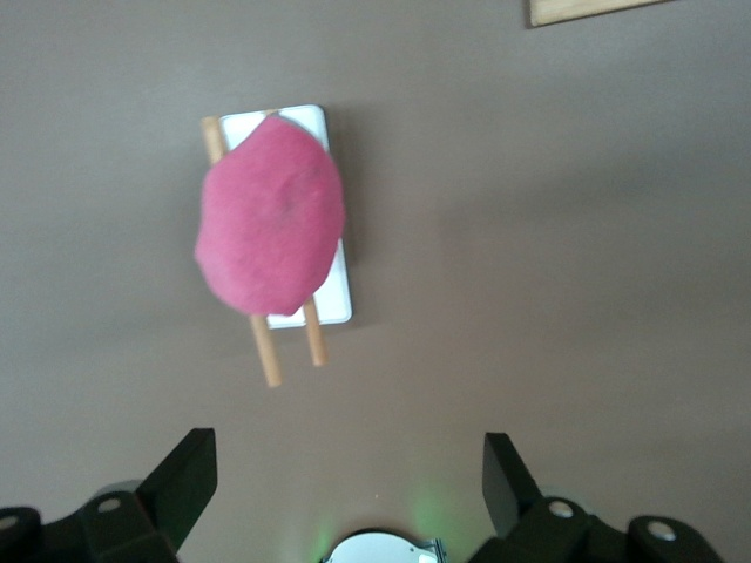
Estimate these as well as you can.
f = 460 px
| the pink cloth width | 0.120 m |
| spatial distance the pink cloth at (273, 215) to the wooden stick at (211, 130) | 0.086 m |
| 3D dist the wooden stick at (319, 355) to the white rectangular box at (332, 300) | 0.077 m |
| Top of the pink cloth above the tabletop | 0.138 m |
